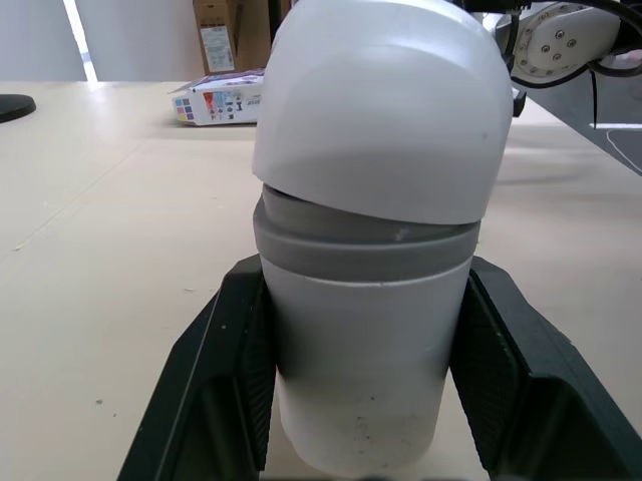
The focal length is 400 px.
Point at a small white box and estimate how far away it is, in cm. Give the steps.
Location: (217, 99)
Edge pixels: (215, 76), (221, 123)
Size in pixels = √((221 − 215)² + (123 − 76)²) = 47 px
Real size ≈ 4.5 cm
Depth = focal length × real size ÷ size in pixels = 400 × 4.5 ÷ 47 = 38.3 cm
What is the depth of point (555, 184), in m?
0.270
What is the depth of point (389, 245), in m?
0.062
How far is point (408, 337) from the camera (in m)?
0.069
